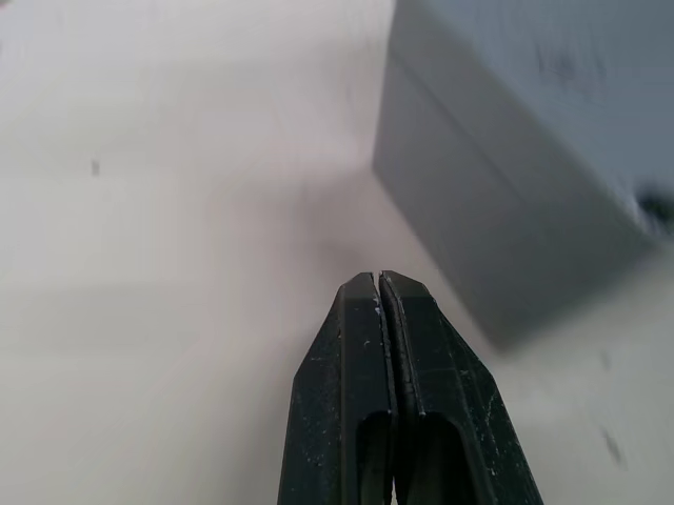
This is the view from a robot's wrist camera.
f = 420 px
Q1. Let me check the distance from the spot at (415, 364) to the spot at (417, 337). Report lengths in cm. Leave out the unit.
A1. 0.6

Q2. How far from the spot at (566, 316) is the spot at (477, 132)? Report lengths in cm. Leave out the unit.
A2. 4.1

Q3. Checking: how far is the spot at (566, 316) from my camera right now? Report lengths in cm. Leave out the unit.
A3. 8.3

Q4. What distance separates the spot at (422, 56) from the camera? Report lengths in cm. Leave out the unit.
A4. 8.3

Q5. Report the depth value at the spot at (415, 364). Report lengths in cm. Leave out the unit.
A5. 6.3

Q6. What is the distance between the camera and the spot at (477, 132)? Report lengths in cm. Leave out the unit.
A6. 7.7

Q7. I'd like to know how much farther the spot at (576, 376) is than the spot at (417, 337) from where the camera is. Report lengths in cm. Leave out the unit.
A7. 2.5

